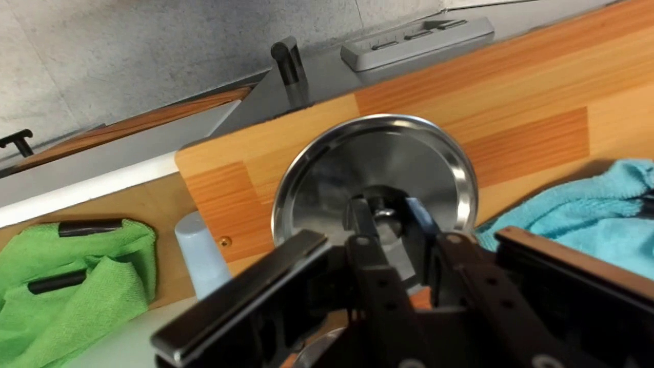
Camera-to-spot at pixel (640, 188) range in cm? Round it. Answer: It's roughly 18 centimetres from the lens.
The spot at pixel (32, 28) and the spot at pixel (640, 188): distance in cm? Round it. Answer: Around 95 centimetres, point to point.
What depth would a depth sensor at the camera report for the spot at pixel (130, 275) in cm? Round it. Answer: Close to 31 centimetres.
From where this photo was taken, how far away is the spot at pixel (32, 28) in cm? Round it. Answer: It's roughly 73 centimetres from the lens.
